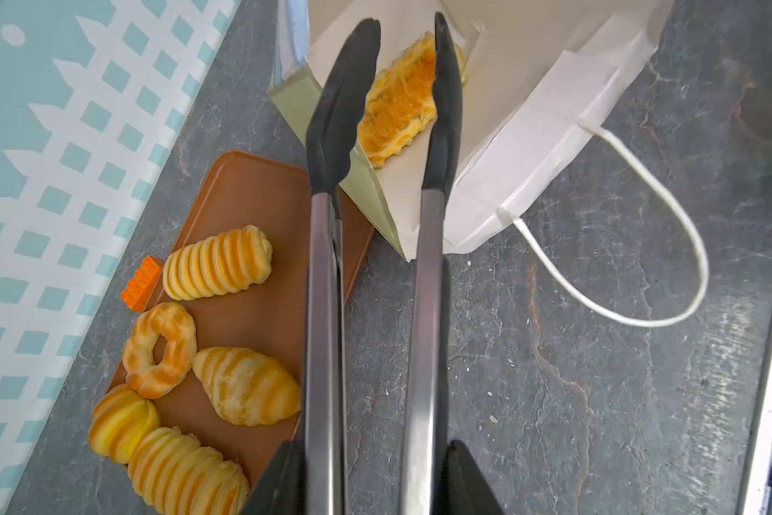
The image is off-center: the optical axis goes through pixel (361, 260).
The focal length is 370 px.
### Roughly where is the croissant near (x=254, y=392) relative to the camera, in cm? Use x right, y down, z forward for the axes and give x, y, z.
(-11.3, 12.6, 36.0)

